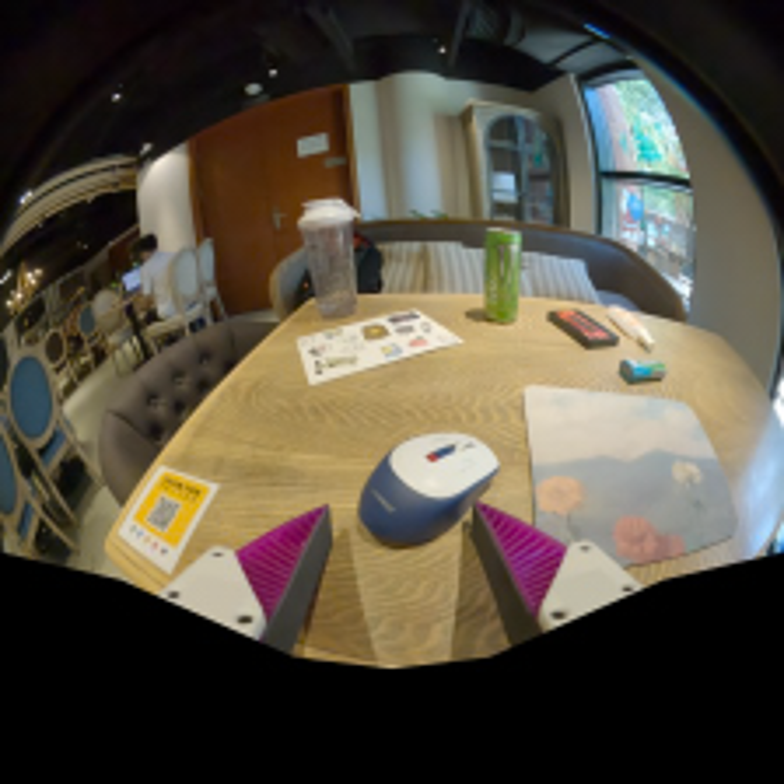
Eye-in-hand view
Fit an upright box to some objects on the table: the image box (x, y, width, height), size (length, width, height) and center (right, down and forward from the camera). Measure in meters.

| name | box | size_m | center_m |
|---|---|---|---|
| blue and white computer mouse | [360, 434, 140, 112] | [0.101, 0.059, 0.036] | [0.027, 0.068, 0.208] |

